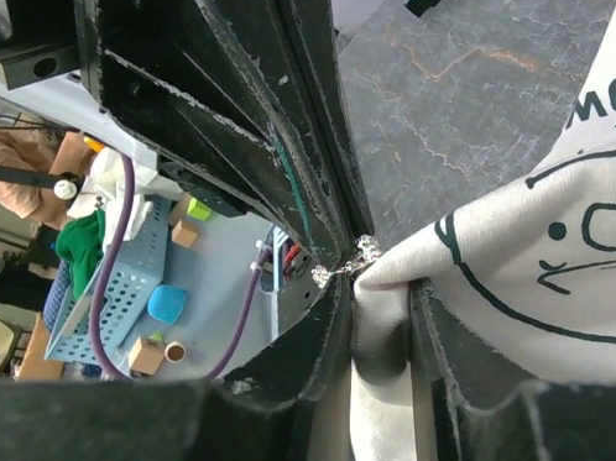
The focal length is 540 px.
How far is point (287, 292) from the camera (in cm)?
46.5
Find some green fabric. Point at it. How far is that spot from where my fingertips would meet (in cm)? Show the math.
Where the fingertips would meet: pixel (382, 283), depth ≈ 15.0 cm
Green fabric: pixel (79, 240), depth ≈ 78.8 cm
Ahead = object depth - fingertip depth = 78.8 - 15.0 = 63.8 cm
Right of the fingertips ≈ -45.6 cm
Down from the fingertips ≈ 0.9 cm
Straight-line distance = √(ahead² + right² + down²) = √(63.8² + (-45.6)² + 0.9²) = 78.4 cm
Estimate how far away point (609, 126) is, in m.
0.256
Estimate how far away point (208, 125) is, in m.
0.149
